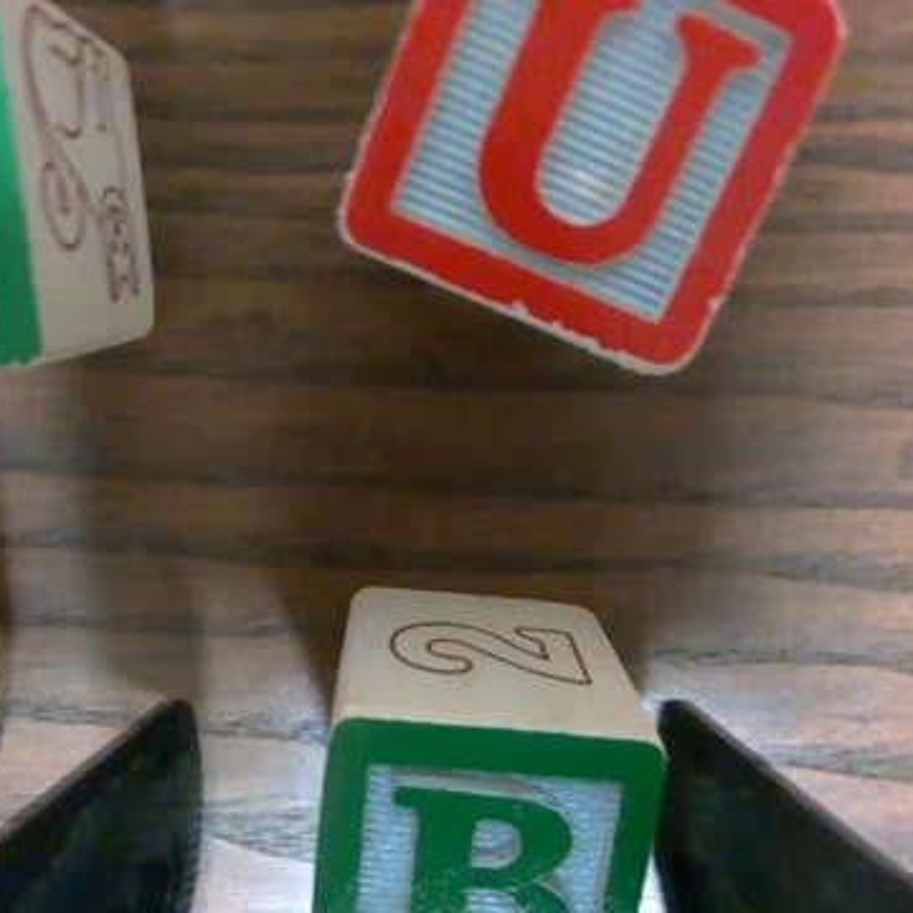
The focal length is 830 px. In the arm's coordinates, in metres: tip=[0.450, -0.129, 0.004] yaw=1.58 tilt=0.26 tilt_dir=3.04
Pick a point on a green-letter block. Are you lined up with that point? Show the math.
Green-letter block: at (498, 757)
Where the gripper would land: (408, 748)
Gap right in the picture: about 0.007 m
Gap up in the picture: about 0.012 m
Picture right, in the arm's axes = (cos(yaw), sin(yaw)) = (cos(1.58), sin(1.58)) = (-0.009, 1.000)
Picture up, in the arm's axes = (-sin(yaw), cos(yaw)) = (-1.000, -0.009)
Move = gap right * picture right + gap up * picture up = 0.007 * (-0.009, 1.000) + 0.012 * (-1.000, -0.009) = (-0.012, 0.007) m
Goal = tip + move = (0.450, -0.129) + (-0.012, 0.007) = (0.438, -0.122) m
Distance to move = sqrt((-0.012)^2 + 0.007^2) = 0.014 m
Lined up (within 0.02 m)? 0.014 < 0.02, so yes
